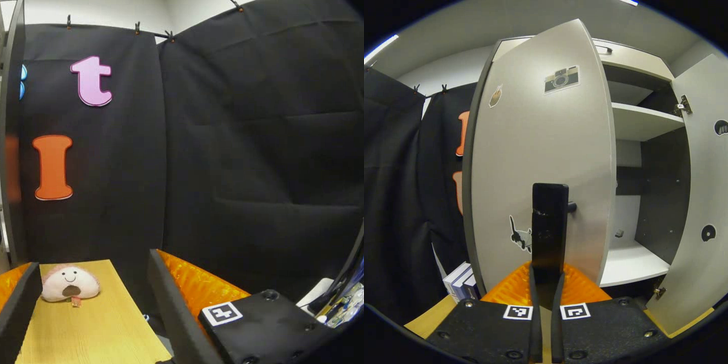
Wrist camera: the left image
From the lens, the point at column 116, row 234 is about 36.7 inches away.
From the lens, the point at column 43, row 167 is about 28.5 inches away.
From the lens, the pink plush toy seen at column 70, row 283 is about 22.7 inches away.
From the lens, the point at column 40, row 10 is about 24.1 inches away.
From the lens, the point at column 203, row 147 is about 36.7 inches away.
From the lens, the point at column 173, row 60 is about 37.9 inches away.
